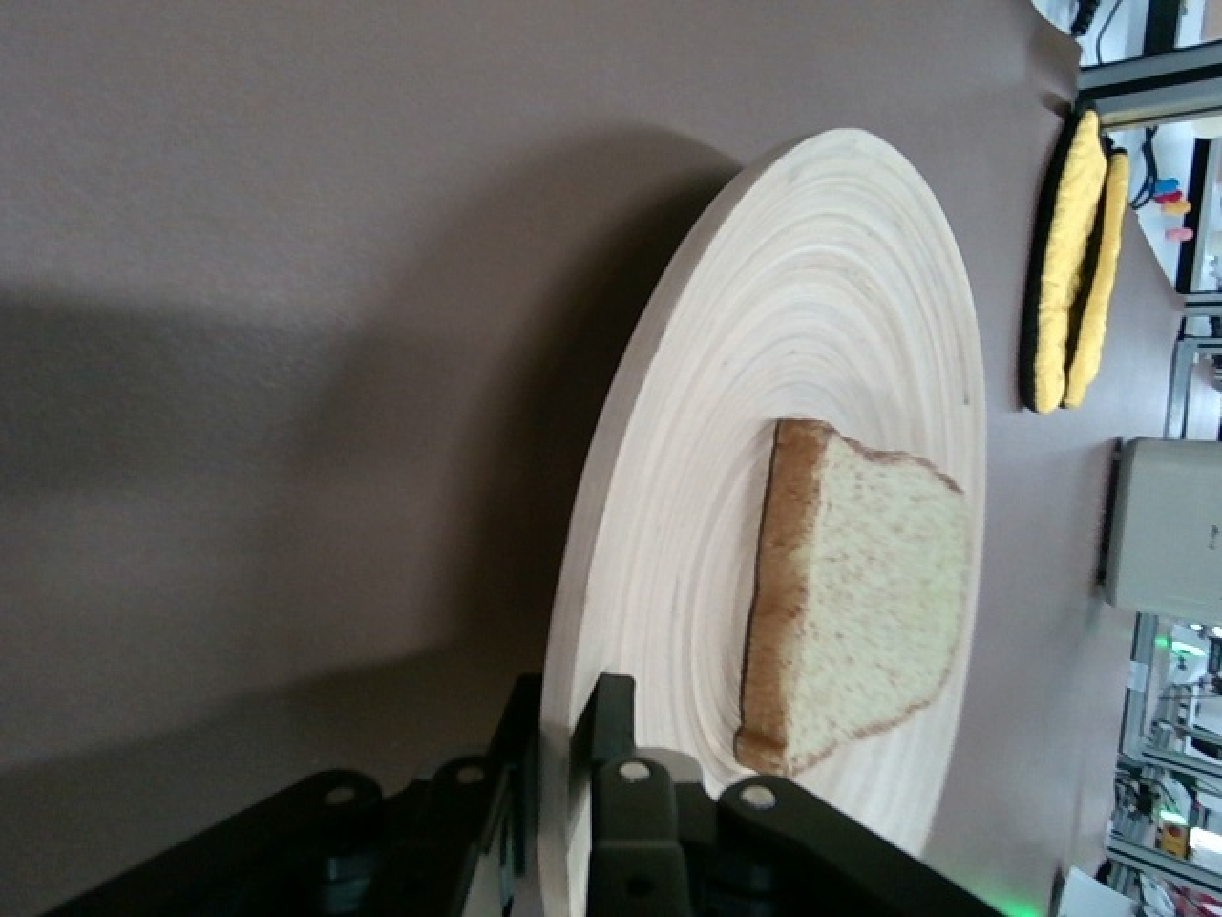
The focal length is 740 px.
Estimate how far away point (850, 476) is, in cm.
25.3
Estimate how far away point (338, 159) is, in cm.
14.3
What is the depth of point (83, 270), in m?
0.114
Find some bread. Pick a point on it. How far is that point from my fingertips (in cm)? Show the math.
Where the fingertips would meet: at (570, 746), depth: about 16.4 cm
Bread: at (863, 558), depth: about 26.4 cm
Forward = object depth - fingertip depth = 26.4 - 16.4 = 10.0 cm
Right of the fingertips: about 9.9 cm
Down from the fingertips: about -2.9 cm
Total distance = sqrt(forward^2 + right^2 + down^2) = sqrt(10.0^2 + 9.9^2 + (-2.9)^2) = 14.4 cm
